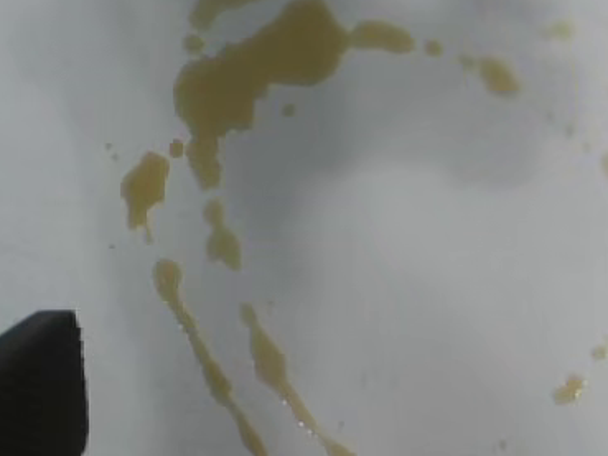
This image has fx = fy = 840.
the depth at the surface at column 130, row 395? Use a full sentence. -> The z-distance from the camera to the surface at column 130, row 395 is 330mm.
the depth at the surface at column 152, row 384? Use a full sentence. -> The z-distance from the camera to the surface at column 152, row 384 is 325mm.
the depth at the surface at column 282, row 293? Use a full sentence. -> The z-distance from the camera to the surface at column 282, row 293 is 298mm.
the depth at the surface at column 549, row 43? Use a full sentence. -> The z-distance from the camera to the surface at column 549, row 43 is 247mm.
